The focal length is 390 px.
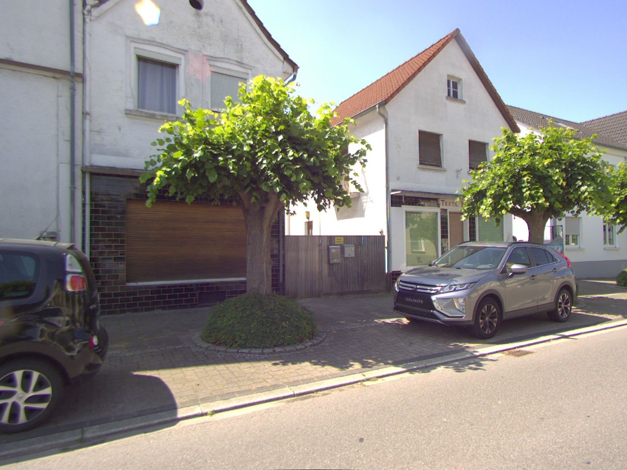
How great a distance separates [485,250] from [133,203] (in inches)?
317

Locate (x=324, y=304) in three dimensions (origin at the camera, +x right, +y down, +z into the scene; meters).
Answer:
(0.28, 1.68, 9.70)

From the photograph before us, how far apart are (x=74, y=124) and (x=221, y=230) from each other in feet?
12.7

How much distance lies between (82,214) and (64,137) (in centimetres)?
157

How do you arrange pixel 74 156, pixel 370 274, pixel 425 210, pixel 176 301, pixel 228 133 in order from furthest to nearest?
pixel 425 210 > pixel 370 274 > pixel 176 301 > pixel 74 156 > pixel 228 133

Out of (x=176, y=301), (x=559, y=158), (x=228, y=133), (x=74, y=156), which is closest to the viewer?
(x=228, y=133)

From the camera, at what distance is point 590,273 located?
18.7 metres

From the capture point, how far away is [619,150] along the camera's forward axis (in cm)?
2002

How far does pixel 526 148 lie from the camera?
10043mm

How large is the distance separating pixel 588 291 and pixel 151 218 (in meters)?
13.3

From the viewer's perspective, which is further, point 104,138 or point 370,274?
point 370,274

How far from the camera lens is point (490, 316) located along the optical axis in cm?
673

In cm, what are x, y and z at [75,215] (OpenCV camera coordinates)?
(-502, -39, 821)

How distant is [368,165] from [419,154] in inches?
73.6

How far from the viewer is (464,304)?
6.42 m

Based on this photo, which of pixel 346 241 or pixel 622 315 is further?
pixel 346 241

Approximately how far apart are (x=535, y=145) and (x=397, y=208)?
425 centimetres

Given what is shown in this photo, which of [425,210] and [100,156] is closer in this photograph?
[100,156]

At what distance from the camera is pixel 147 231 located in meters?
9.10

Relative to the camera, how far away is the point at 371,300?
10.2 metres

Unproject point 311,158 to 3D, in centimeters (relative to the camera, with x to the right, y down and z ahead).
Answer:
(-2, -107, 564)

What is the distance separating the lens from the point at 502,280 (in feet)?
22.9

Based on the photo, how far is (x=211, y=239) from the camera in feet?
32.2
